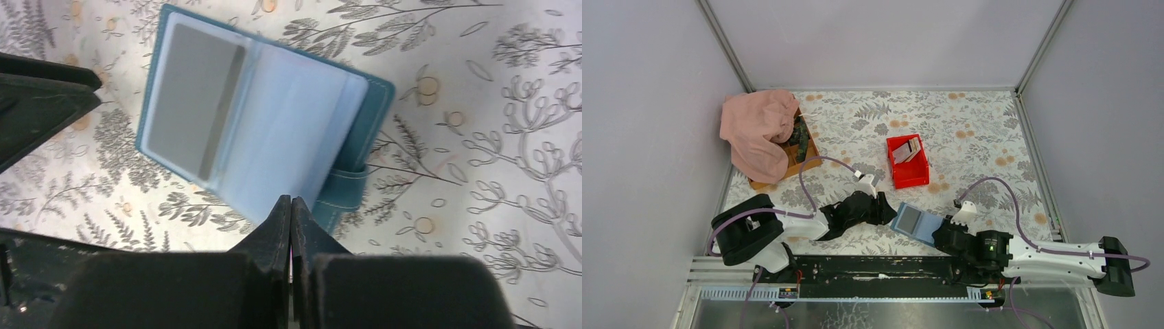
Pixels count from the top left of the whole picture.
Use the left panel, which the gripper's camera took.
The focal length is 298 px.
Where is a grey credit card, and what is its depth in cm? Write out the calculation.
Position in the image: (191, 101)
Opposite edges: (172, 162), (210, 36)
Size in the image = √((210 - 172)² + (162 - 36)²) = 132 px
Real size ≈ 8.4 cm
Depth = focal length · real size / size in the image = 298 · 8.4 / 132 = 19.0 cm
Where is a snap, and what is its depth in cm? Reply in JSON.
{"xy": [347, 188], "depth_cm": 15.3}
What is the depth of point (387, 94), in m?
0.148
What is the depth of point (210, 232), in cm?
20.8
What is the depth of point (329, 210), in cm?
15.8
